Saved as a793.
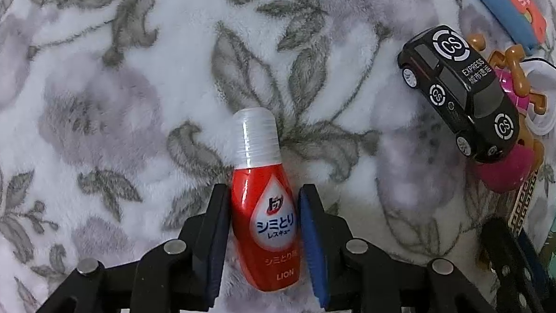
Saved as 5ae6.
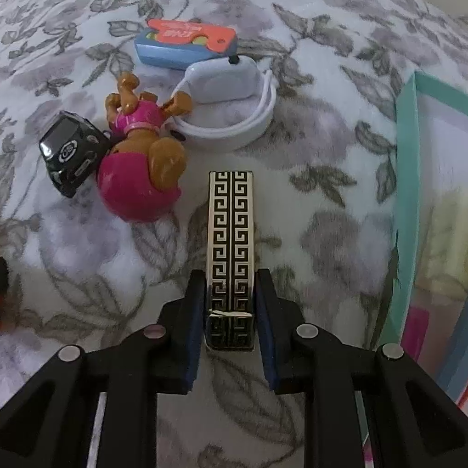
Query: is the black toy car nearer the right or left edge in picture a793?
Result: Right
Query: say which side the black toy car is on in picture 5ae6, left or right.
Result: Left
